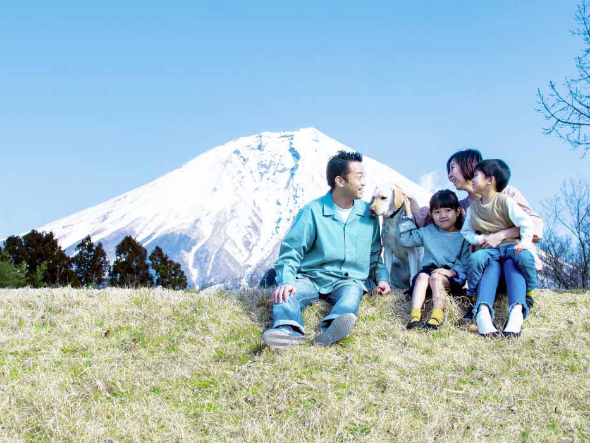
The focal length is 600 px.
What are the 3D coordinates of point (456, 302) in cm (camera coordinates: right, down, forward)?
(164, 82, 603)

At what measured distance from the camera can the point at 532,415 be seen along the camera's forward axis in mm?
4285

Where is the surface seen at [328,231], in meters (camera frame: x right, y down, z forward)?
(0.34, 0.10, 6.04)

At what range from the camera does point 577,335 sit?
557 centimetres

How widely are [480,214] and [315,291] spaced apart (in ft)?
5.93

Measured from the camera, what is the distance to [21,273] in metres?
19.4

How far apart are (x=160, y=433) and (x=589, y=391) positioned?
3239 mm

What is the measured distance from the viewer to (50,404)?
449cm

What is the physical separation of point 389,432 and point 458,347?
59.8 inches

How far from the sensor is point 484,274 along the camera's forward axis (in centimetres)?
572

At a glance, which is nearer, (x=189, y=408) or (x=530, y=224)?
(x=189, y=408)

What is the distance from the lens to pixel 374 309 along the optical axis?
6.22 metres

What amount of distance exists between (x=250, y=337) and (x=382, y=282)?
153cm

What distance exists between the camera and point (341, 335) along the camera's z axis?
17.1 ft

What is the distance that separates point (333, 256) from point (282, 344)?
1.18 meters

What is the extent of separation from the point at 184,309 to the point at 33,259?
2038 cm

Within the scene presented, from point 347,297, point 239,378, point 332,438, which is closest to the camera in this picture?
point 332,438

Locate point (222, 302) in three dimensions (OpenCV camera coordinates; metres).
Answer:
(-0.78, 0.87, 6.50)

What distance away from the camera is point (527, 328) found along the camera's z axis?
5.78m

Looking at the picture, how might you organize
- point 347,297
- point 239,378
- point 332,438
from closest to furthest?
1. point 332,438
2. point 239,378
3. point 347,297

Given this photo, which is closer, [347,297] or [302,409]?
[302,409]

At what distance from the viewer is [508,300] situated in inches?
226

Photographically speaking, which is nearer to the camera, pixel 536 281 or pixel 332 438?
pixel 332 438
